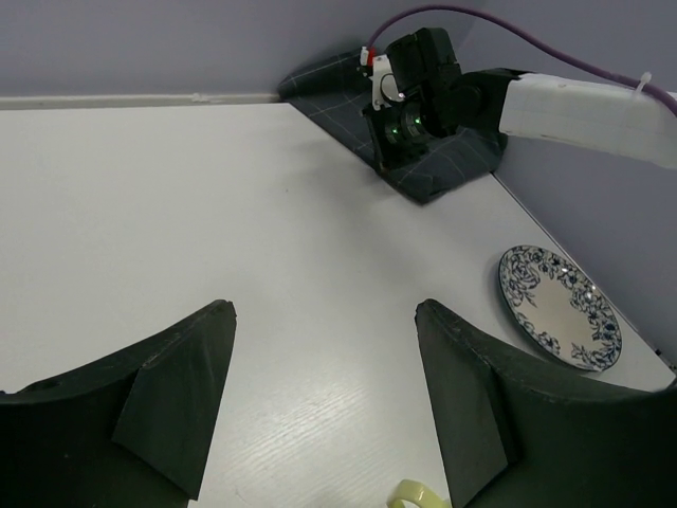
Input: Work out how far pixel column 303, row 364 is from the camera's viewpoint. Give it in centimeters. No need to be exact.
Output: 43 centimeters
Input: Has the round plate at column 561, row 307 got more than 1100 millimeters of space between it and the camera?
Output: No
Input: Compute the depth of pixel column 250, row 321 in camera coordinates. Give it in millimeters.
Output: 432 millimeters
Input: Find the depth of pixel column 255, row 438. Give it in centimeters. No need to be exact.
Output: 37 centimeters
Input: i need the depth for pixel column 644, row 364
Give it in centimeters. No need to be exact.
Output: 63 centimeters
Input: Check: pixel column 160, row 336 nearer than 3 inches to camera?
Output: No
